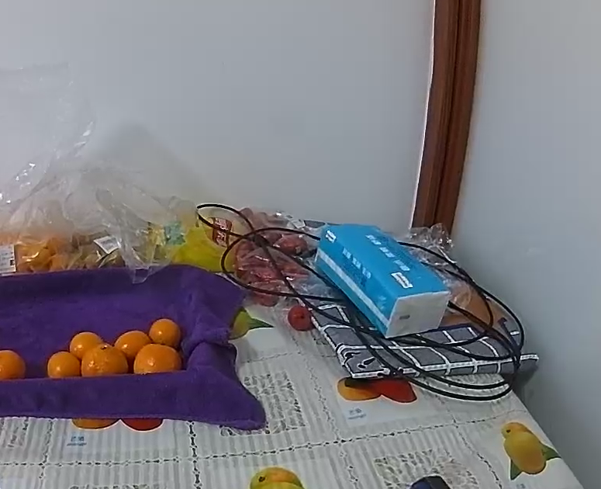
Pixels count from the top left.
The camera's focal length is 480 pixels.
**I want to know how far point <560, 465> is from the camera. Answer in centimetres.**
37.7 centimetres

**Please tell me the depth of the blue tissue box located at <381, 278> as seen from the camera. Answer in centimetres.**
51.0 centimetres

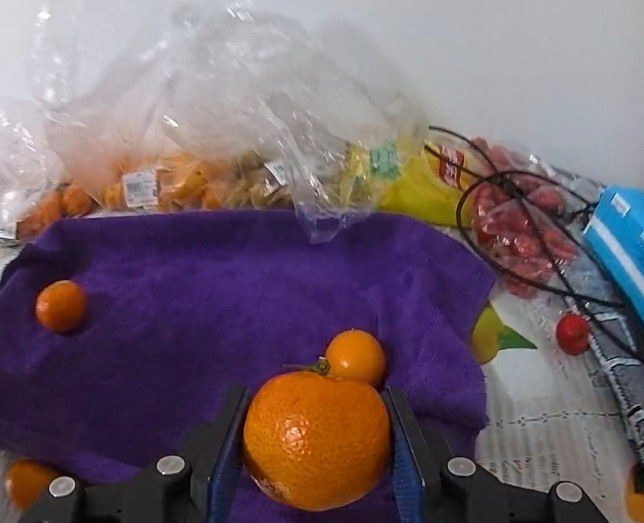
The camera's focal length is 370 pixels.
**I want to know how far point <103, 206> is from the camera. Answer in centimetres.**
37.7 centimetres

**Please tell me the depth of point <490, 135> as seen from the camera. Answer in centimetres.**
38.8 centimetres

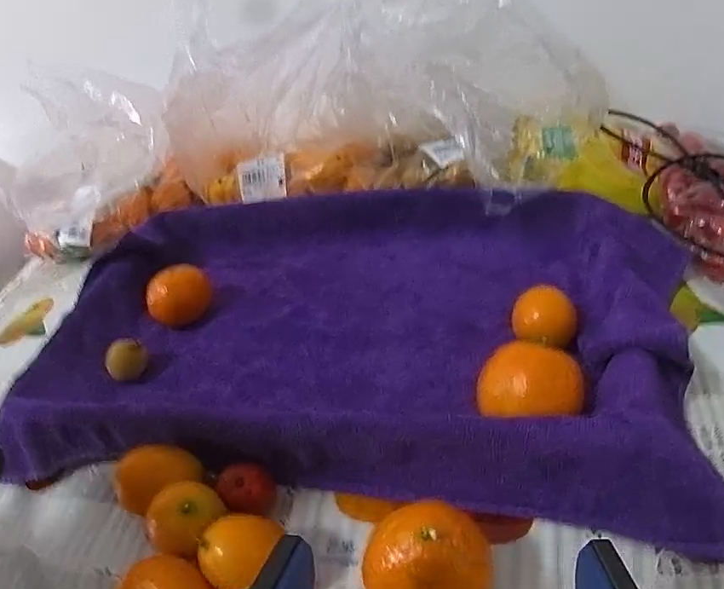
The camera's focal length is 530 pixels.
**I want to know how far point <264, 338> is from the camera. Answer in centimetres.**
29.7 centimetres

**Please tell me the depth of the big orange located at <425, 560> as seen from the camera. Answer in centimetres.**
13.8 centimetres

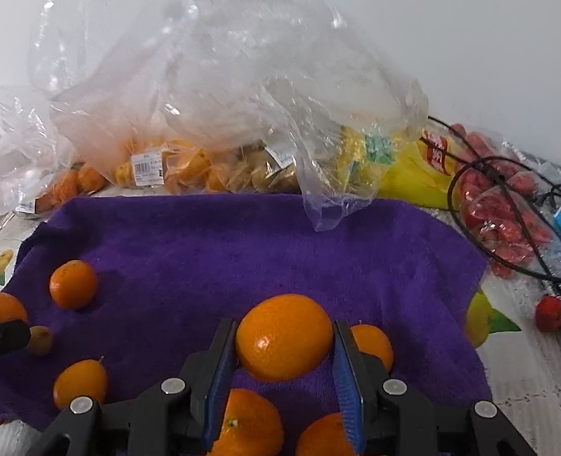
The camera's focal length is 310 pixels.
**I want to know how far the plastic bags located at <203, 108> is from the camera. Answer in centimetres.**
26.3 centimetres

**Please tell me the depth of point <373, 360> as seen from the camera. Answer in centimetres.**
8.8 centimetres

